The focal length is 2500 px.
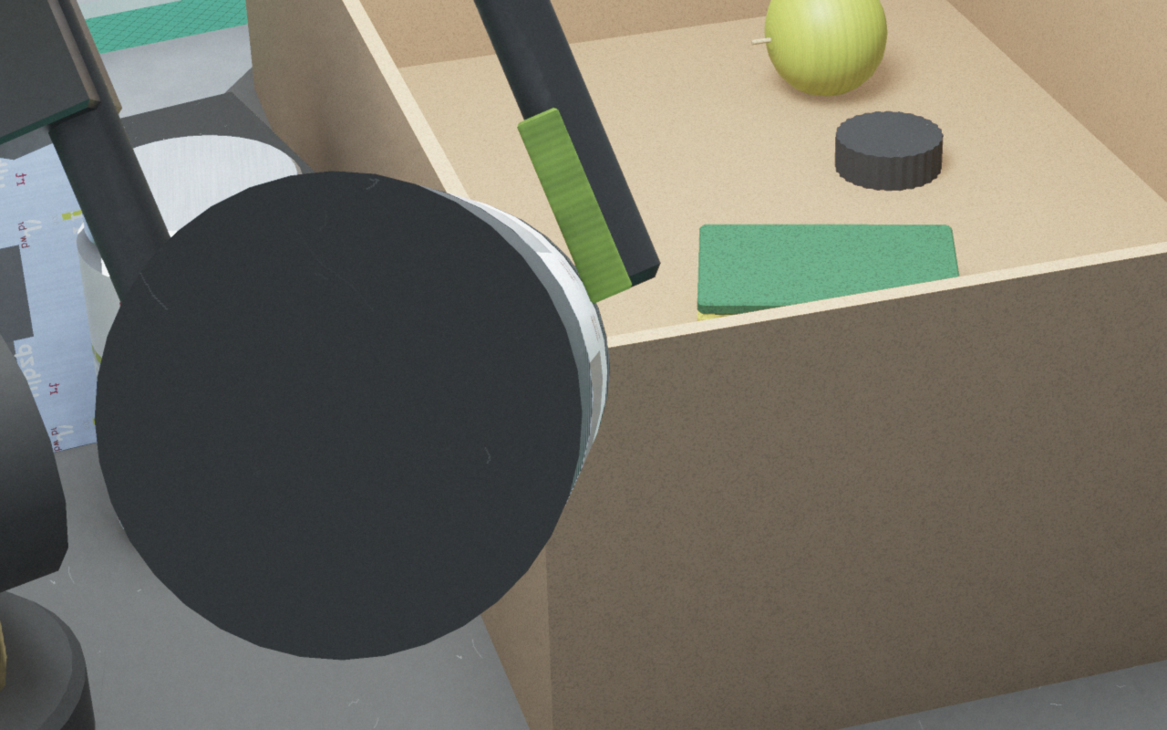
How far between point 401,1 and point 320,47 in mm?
256

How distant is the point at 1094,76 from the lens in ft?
4.10

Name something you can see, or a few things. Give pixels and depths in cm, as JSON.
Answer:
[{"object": "cap", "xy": [888, 151], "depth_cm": 121.2}]

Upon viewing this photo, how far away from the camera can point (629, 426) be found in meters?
0.78

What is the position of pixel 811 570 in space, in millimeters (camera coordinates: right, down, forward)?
(76, 69, 832)

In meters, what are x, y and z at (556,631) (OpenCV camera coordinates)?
(-0.009, 0.087, 0.814)

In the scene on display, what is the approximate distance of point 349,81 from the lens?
1.02 metres

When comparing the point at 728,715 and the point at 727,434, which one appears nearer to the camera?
the point at 727,434

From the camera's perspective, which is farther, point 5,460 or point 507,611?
point 507,611

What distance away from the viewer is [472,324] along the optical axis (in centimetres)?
30.5

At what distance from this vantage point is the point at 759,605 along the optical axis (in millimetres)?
833

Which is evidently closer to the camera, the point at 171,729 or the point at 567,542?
the point at 567,542

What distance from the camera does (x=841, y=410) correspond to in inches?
31.60

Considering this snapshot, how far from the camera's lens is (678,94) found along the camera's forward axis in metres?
1.32

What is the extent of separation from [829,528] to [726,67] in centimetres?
56.2

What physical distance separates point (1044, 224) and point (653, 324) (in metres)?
0.21

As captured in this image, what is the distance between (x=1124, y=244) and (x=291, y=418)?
90.6cm

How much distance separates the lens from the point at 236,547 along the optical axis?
1.006 ft
